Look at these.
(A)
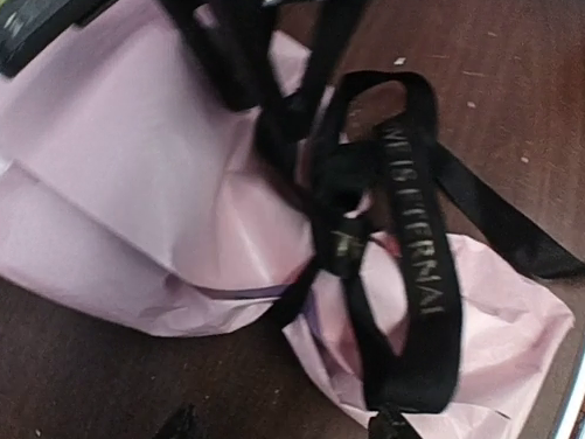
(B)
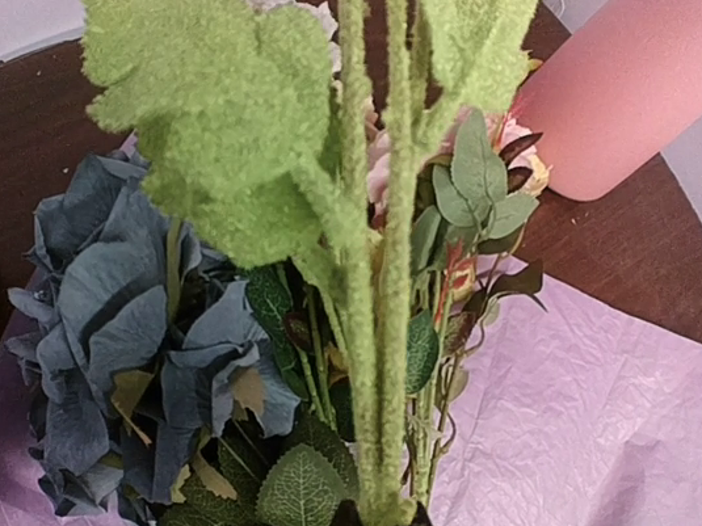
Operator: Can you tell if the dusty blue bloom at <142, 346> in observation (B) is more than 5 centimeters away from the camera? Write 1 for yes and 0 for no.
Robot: 1
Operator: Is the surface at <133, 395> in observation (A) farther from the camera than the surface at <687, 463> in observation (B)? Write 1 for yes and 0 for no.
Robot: 0
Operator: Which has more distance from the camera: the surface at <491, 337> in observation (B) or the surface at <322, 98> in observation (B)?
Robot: the surface at <491, 337> in observation (B)
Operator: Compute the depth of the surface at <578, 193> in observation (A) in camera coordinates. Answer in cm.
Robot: approx. 22.1 centimeters
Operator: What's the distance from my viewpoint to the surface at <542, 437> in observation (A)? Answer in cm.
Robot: approx. 17.0 centimeters
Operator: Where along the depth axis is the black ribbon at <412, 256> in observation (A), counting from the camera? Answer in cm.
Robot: approx. 16.5 centimeters
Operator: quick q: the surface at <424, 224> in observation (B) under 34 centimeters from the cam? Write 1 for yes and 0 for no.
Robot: 1
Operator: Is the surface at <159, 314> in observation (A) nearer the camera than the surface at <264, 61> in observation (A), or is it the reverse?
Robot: the surface at <264, 61> in observation (A)
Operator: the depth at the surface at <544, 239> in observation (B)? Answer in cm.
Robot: approx. 33.7 centimeters
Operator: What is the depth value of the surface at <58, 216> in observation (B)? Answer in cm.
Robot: approx. 15.6 centimeters
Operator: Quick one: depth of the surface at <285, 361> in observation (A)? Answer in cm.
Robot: approx. 21.0 centimeters
